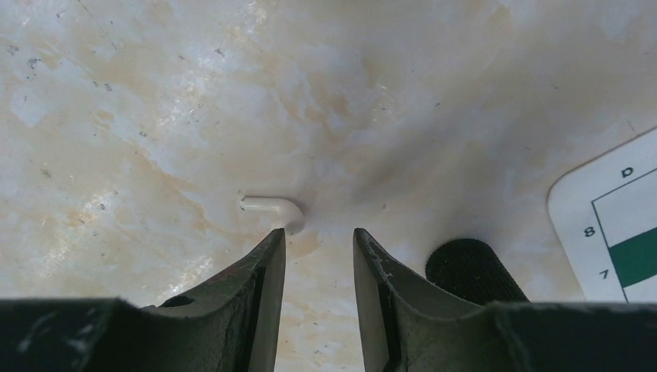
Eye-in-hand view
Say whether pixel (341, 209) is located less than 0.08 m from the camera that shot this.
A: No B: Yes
A
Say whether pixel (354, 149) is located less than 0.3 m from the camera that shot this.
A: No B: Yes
B
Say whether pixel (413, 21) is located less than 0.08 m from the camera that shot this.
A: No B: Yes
A
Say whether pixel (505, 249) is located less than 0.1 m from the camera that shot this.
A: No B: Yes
A
